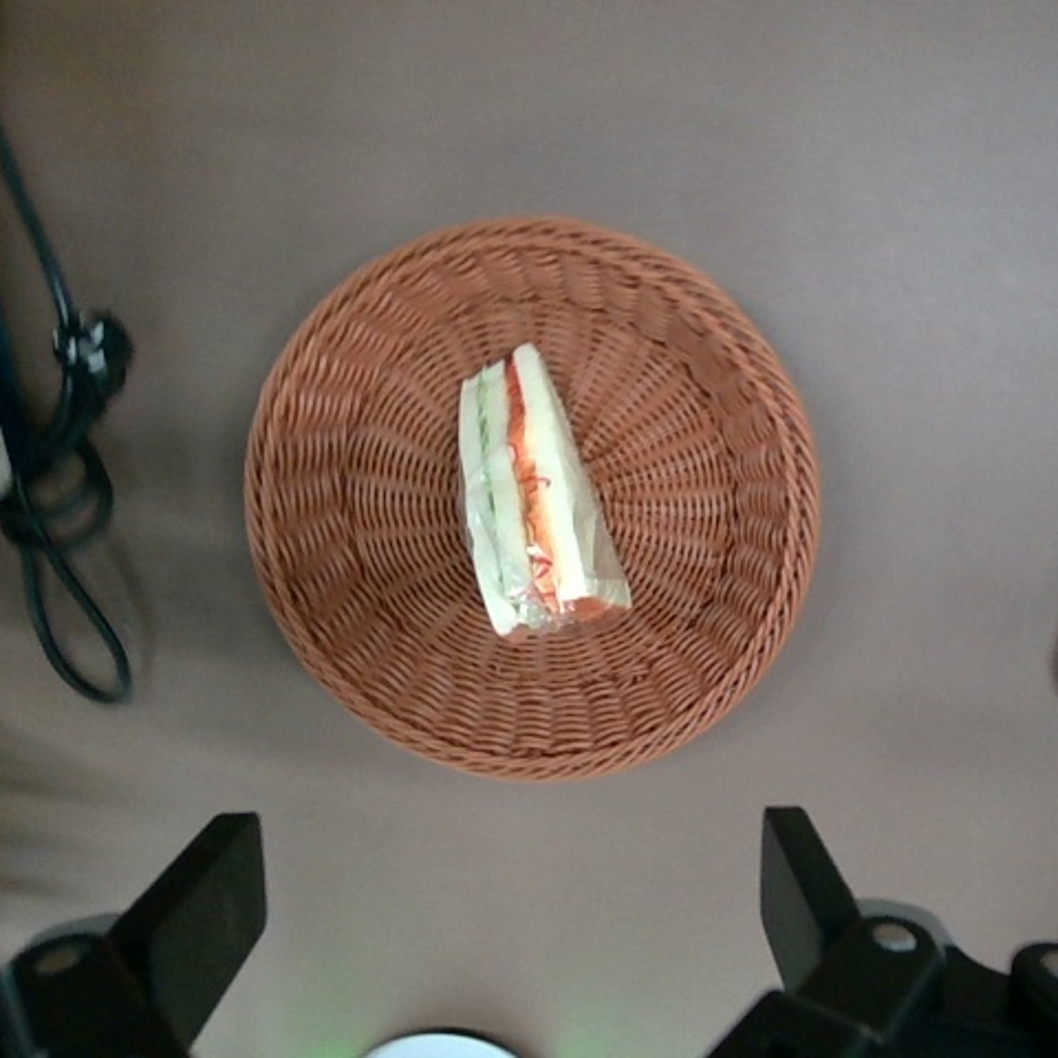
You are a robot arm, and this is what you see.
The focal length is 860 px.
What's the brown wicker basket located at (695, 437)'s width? I'd say 11.4in.
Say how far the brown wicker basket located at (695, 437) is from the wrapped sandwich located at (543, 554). Just about 5.1in.
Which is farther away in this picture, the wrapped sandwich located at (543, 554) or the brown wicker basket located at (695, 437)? The brown wicker basket is farther.
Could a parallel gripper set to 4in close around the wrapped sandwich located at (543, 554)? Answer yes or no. yes
